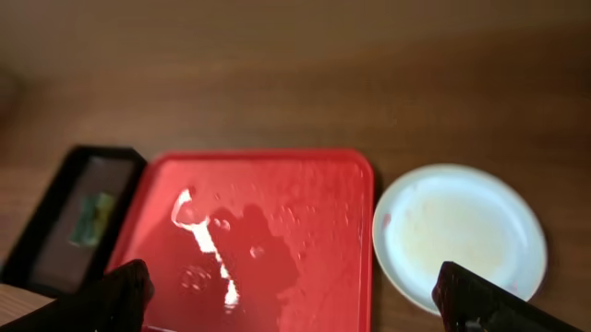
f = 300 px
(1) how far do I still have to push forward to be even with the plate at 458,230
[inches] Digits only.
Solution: 9.5
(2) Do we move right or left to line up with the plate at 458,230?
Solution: right
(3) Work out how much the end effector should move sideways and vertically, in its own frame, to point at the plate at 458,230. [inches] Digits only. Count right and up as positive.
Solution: [8.2, -6.4]
